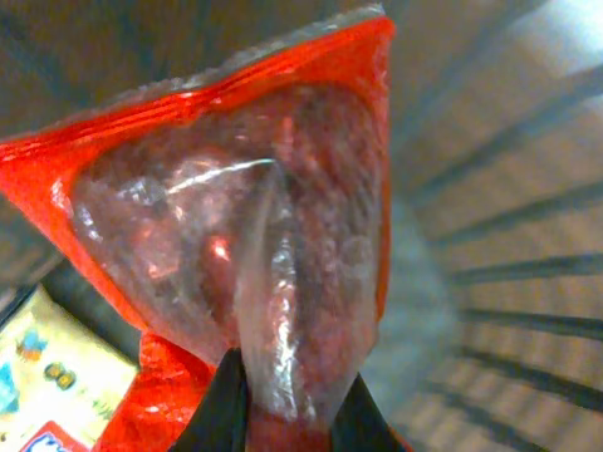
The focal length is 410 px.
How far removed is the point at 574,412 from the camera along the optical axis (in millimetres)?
182

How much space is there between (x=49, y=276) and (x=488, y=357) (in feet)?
0.936

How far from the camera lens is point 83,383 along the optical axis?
0.255 m

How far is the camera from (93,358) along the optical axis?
262 millimetres

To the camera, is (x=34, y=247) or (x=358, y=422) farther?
(x=34, y=247)

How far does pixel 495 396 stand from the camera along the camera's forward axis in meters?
0.223

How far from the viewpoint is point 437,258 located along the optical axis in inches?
11.88

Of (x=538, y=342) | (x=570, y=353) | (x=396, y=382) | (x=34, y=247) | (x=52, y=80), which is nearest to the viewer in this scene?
(x=52, y=80)

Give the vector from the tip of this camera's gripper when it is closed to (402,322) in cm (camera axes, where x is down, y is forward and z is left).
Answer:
(3.6, 20.3, -7.6)

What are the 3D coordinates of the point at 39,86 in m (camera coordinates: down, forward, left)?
(-0.058, 0.166, 0.109)

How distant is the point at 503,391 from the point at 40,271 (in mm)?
287

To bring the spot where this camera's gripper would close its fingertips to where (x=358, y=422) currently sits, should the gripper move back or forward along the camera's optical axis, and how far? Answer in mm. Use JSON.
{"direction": "back", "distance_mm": 35}

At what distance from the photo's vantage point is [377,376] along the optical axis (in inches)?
11.45

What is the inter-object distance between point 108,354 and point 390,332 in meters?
0.194

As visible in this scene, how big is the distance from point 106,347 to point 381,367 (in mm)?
190

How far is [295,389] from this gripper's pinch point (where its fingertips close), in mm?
32

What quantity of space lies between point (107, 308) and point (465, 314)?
0.244 metres

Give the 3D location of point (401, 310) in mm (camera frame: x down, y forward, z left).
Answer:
(62, 299, -73)

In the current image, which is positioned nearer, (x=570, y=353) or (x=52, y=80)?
(x=52, y=80)

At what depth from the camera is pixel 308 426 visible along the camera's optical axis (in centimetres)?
6.4

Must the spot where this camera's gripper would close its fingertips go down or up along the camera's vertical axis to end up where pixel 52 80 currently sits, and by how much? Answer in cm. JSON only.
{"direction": "up", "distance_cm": 9.5}

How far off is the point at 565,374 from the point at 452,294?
0.104 m

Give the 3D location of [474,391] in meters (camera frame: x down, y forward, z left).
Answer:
(0.096, 0.238, -0.100)

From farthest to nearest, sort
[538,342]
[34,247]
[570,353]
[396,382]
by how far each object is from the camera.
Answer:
[396,382] > [34,247] > [538,342] > [570,353]

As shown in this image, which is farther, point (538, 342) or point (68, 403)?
point (68, 403)

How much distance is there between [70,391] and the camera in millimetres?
252

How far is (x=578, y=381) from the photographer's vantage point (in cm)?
18.7
